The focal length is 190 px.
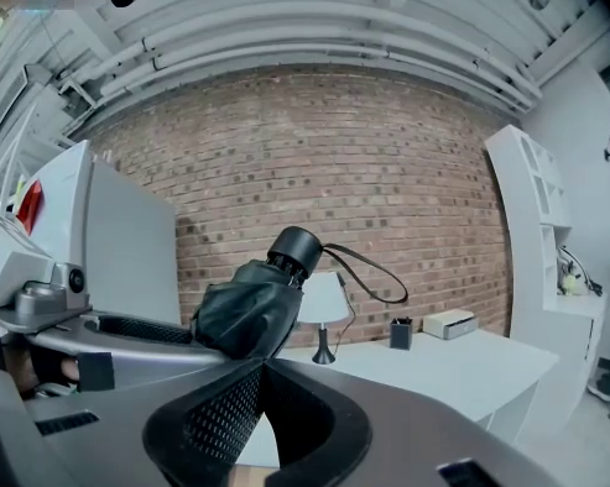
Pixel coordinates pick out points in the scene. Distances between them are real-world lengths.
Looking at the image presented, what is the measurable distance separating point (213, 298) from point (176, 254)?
93.2 centimetres

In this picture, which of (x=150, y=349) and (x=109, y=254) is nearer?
(x=150, y=349)

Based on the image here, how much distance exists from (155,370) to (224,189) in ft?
3.126

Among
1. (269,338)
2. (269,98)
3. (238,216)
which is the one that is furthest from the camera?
(269,98)

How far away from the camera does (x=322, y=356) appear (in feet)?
2.201

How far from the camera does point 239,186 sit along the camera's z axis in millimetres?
891

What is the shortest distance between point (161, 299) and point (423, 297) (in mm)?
1256

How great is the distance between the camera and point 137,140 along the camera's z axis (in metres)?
0.872

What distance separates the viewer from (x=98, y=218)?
31.8cm

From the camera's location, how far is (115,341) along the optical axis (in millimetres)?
53

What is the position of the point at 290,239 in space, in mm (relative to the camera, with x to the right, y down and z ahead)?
(-11, -3, 144)

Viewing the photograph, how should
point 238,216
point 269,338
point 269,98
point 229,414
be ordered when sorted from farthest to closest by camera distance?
1. point 269,98
2. point 238,216
3. point 269,338
4. point 229,414

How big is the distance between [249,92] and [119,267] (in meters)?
1.199

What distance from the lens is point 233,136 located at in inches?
36.39

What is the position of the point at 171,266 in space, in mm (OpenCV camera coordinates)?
(-593, 93, 698)

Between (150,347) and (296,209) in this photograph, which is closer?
(150,347)

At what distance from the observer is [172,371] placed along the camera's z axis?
0.199ft

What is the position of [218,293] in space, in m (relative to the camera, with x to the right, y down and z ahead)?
(-0.051, 0.030, 0.100)

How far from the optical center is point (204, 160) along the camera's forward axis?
892 millimetres

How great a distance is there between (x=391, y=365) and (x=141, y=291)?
0.949 metres

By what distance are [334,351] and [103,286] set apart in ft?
2.936

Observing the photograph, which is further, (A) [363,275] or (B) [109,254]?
(A) [363,275]

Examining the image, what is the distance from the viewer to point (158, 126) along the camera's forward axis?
0.896 m
